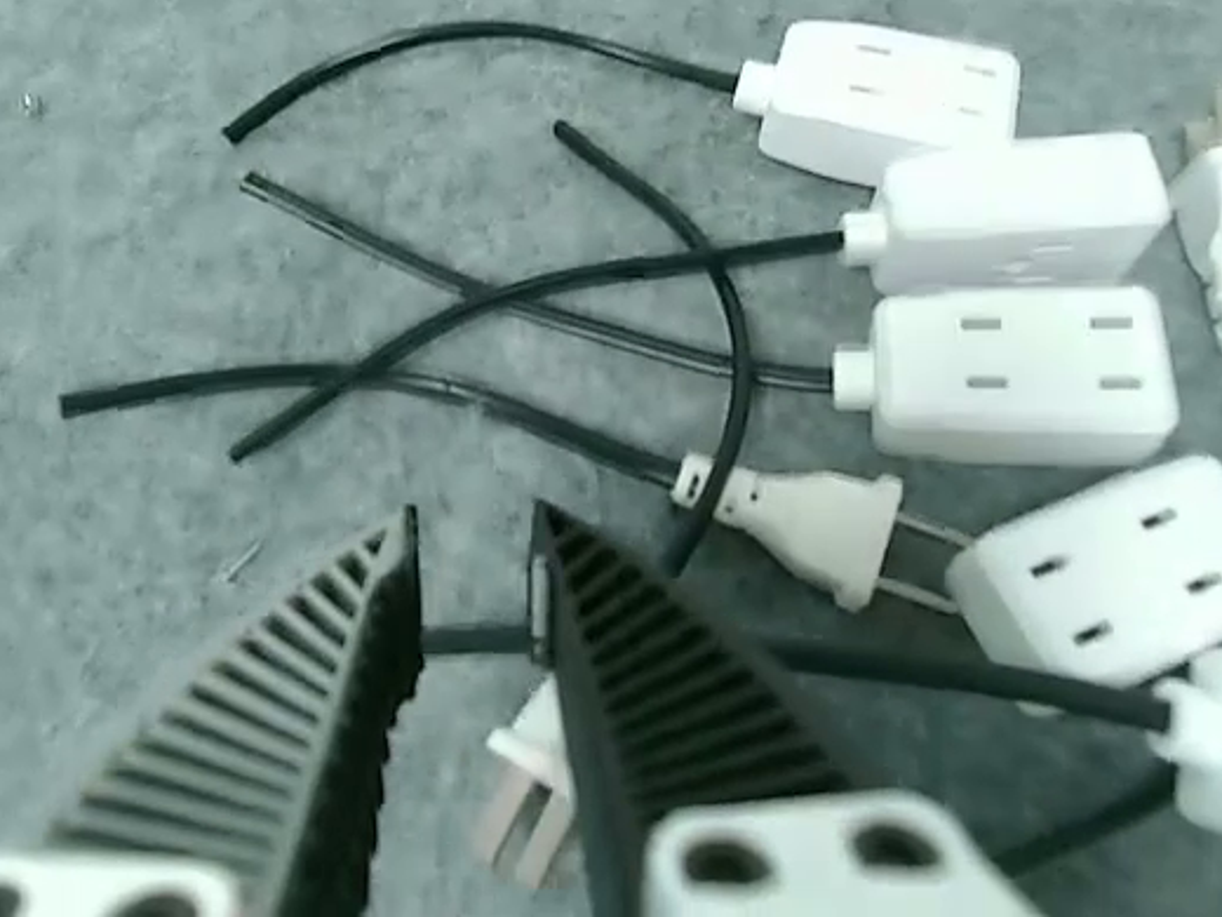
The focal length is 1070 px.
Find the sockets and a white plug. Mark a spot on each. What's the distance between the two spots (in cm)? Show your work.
Sockets: at (1014, 375), depth ≈ 17.2 cm
White plug: at (536, 739), depth ≈ 15.7 cm
Offset across the image ≈ 9.3 cm
Depth offset = 17.2 - 15.7 = 1.5 cm
Total distance = √(offset across the image² + depth offset²) = √(9.3² + 1.5²) = 9.4 cm
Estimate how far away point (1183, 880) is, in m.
0.16
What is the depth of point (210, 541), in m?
0.18
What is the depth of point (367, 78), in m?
0.21
